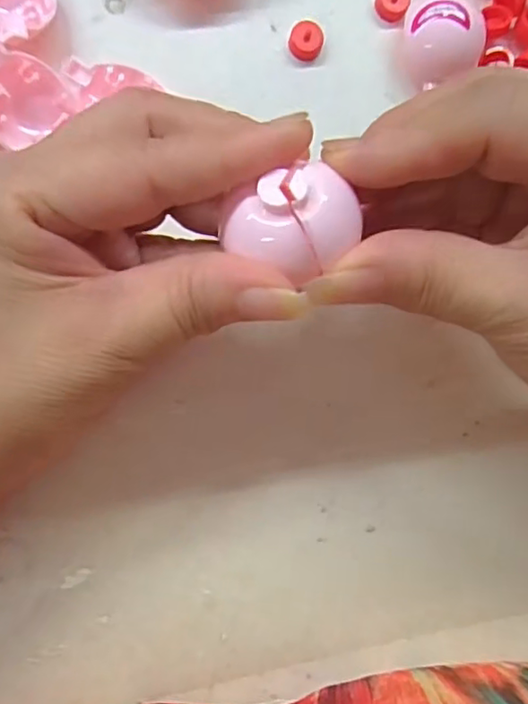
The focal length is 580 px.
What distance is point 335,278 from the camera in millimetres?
141

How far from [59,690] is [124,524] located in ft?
0.210

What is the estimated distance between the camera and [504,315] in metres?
0.142

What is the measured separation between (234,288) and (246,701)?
0.540ft

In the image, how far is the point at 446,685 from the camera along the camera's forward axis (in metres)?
0.196

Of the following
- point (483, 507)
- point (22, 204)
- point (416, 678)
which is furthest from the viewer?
point (483, 507)

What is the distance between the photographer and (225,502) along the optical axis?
0.700ft

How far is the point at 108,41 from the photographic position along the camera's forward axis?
0.691ft

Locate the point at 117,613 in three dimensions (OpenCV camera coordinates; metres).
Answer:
(-0.053, 0.095, 0.208)

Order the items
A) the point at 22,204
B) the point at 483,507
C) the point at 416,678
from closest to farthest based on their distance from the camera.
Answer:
the point at 22,204, the point at 416,678, the point at 483,507

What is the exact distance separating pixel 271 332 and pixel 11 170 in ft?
0.361

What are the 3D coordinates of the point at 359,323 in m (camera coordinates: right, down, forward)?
(0.036, -0.011, 0.219)

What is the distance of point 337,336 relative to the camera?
21.8 centimetres

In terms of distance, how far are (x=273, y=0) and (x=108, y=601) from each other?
8.91 inches

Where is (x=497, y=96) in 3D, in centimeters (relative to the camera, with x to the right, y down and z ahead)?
(5.1, -5.6, 12.8)

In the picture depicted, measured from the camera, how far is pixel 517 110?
12.7cm

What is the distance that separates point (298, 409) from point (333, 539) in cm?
5.1

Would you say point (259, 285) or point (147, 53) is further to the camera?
point (147, 53)

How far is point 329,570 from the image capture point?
21.7cm

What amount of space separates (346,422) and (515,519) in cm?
7.8

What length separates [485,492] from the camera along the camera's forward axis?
224 millimetres

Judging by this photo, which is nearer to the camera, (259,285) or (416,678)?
(259,285)

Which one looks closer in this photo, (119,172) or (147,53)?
(119,172)
